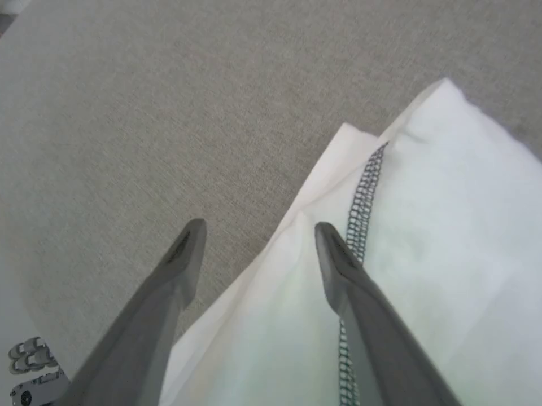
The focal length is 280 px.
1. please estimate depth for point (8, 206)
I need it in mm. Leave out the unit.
204
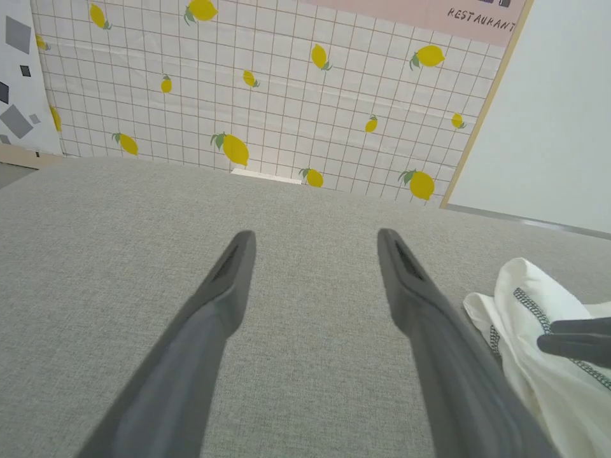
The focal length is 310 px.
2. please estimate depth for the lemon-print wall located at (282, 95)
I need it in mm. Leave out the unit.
863
